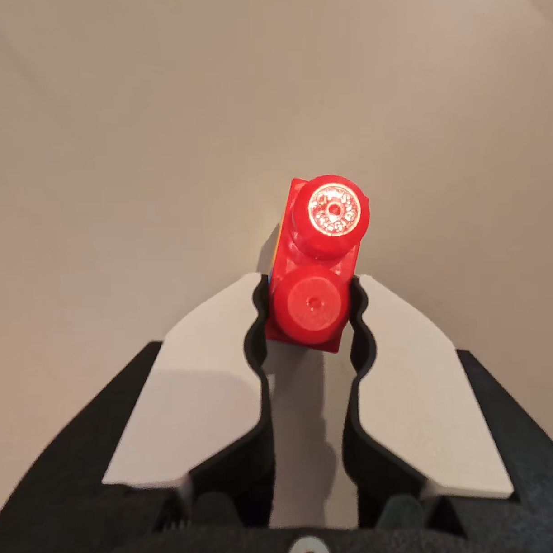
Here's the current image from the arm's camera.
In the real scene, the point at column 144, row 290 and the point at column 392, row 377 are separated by 5.8 inches, point to point.
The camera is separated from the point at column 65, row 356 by 7.3 inches.
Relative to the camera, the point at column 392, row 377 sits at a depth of 3.2 inches.
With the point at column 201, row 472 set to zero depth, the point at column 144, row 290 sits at 5.1 inches.
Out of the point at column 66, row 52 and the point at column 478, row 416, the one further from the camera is the point at column 66, row 52.
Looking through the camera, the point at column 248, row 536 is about 1.9 inches away.
